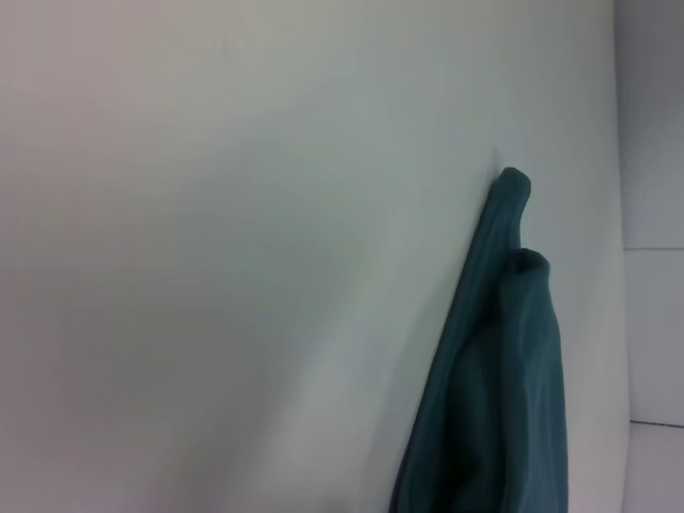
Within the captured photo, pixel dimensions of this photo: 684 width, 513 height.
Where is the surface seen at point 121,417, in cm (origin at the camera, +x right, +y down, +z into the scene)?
(-3.5, 2.6, 10.9)

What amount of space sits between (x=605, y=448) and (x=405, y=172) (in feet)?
2.361

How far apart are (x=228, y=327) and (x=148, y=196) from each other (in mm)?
34

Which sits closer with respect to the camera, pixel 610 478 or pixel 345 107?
pixel 345 107

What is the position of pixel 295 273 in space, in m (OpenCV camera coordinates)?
(-0.010, 0.003, 0.157)

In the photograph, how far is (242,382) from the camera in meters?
0.138

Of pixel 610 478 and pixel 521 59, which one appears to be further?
pixel 610 478

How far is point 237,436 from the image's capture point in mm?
137

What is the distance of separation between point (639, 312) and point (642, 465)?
27.9 centimetres

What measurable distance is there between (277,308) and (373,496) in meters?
0.083

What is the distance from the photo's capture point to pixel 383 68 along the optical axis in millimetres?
203

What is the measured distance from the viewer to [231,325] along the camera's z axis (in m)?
0.135

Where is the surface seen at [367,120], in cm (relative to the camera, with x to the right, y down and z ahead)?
(1.0, -4.2, 19.4)

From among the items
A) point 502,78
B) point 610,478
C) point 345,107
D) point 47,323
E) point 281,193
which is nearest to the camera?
point 47,323

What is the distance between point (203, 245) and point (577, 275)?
0.521 meters

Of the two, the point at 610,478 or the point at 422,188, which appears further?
the point at 610,478

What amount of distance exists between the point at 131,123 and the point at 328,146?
0.230ft

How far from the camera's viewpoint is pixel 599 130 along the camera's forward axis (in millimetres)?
710

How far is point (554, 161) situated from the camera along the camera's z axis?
0.475 meters

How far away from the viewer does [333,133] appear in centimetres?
17.5

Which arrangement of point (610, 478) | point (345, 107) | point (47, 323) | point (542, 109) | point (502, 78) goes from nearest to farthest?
point (47, 323) < point (345, 107) < point (502, 78) < point (542, 109) < point (610, 478)

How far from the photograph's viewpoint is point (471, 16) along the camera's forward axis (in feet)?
0.954

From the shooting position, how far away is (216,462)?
0.131 metres
